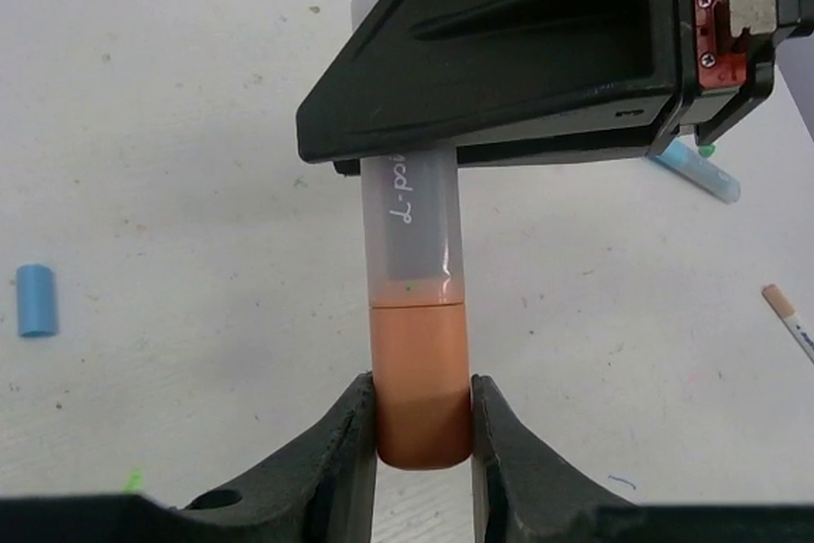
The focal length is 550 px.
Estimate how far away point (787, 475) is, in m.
0.44
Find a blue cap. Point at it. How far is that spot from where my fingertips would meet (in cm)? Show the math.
Where the fingertips would meet: at (430, 387), depth ≈ 14.8 cm
Blue cap: at (36, 294), depth ≈ 23.4 cm
Ahead = object depth − fingertip depth = 23.4 − 14.8 = 8.6 cm
Right of the fingertips ≈ -17.5 cm
Down from the fingertips ≈ -2.5 cm
Total distance = √(ahead² + right² + down²) = √(8.6² + (-17.5)² + (-2.5)²) = 19.7 cm
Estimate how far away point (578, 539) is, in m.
0.04
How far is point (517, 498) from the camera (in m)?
0.07
